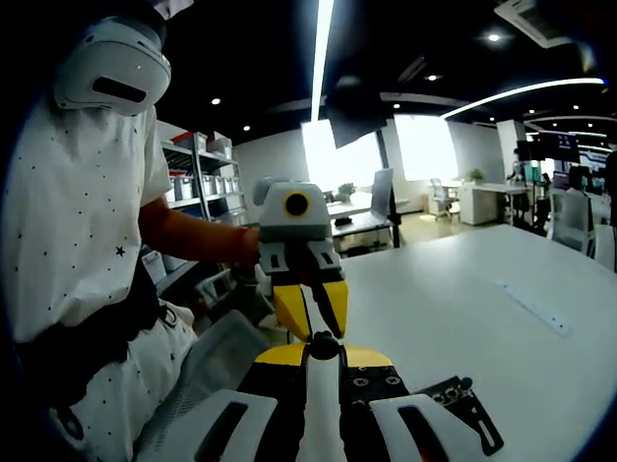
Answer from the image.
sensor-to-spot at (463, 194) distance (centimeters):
317.3
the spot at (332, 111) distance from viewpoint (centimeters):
122.7
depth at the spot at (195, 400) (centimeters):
18.1
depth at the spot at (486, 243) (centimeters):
66.2
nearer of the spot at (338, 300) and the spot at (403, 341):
spot at (338, 300)
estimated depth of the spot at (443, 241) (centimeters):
80.3
